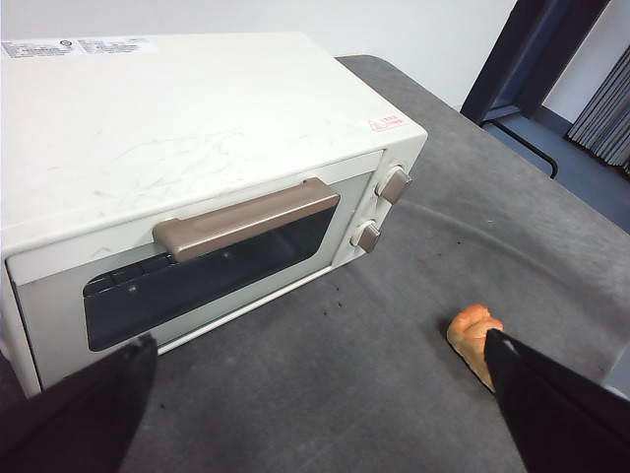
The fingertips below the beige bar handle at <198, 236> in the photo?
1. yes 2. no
1
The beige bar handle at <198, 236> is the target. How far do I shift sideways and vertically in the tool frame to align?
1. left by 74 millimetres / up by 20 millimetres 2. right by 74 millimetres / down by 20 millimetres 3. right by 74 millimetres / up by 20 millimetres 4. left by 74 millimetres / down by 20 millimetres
4
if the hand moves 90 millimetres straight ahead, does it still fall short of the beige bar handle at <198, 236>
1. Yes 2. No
1
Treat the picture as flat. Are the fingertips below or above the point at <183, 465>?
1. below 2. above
2
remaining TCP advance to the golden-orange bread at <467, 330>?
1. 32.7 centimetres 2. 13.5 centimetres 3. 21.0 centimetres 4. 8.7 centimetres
1
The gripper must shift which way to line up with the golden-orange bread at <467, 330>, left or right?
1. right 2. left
1
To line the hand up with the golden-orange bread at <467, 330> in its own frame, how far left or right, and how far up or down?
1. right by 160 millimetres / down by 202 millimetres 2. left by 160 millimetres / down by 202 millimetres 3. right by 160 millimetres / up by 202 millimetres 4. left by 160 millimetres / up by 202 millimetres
1
